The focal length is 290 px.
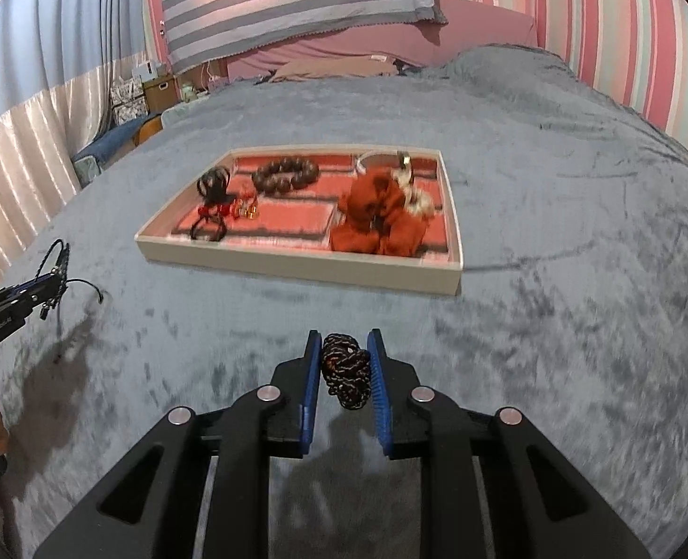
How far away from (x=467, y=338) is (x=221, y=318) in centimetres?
19.1

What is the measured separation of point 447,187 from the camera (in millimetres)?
290

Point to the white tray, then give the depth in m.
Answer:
[293,265], 0.232 m

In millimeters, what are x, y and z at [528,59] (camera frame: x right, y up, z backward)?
(935, 1089, -915)

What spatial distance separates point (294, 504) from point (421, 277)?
178 mm

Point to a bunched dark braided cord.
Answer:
(345, 368)

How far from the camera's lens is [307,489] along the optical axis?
131mm

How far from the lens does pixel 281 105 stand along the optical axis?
763mm

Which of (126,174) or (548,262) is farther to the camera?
(126,174)

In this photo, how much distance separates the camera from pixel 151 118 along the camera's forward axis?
1.394 meters

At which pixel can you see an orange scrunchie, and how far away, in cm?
(384, 217), 24.8 cm

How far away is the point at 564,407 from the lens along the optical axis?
5.76 inches

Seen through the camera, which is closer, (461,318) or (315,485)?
(315,485)

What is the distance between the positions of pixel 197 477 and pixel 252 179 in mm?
379

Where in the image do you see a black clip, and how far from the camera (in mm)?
(214, 185), 329 mm

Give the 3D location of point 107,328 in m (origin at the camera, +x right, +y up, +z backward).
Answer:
(-0.232, -0.051, -0.213)

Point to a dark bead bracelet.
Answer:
(287, 177)

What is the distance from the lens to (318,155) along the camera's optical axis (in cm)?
40.1

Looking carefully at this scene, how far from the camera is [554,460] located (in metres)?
0.045

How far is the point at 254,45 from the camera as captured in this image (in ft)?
4.138

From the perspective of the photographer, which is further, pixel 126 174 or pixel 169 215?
pixel 126 174

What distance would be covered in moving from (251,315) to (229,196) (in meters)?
0.211
